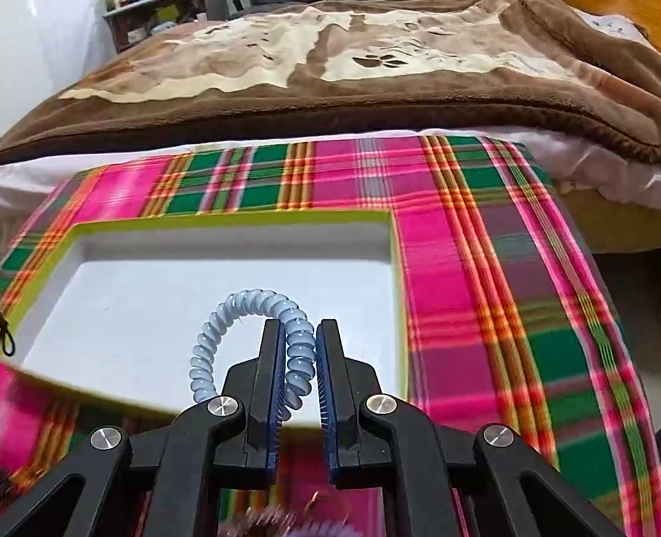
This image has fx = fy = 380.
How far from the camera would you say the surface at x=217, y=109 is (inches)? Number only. 20.5
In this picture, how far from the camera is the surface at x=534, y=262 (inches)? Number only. 9.9
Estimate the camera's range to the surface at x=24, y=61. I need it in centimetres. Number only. 115.4
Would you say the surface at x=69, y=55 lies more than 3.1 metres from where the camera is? no
